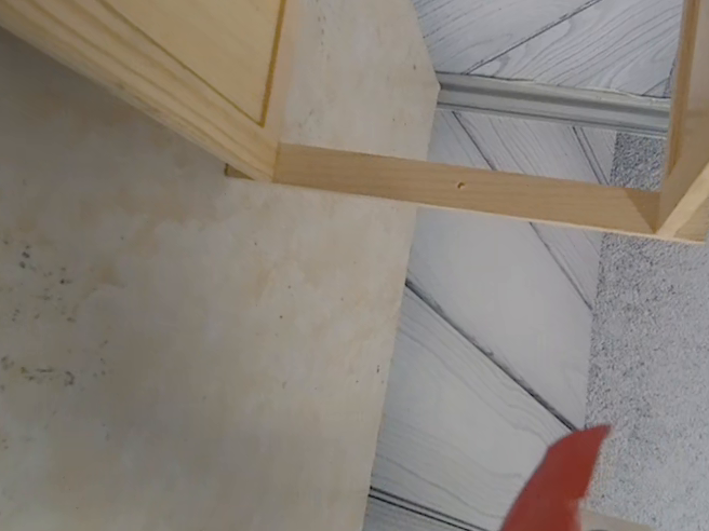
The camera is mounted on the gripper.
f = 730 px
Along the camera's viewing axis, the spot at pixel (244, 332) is 42 cm out.
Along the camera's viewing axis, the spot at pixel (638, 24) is 65 cm out.
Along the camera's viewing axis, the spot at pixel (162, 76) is 26 cm out.
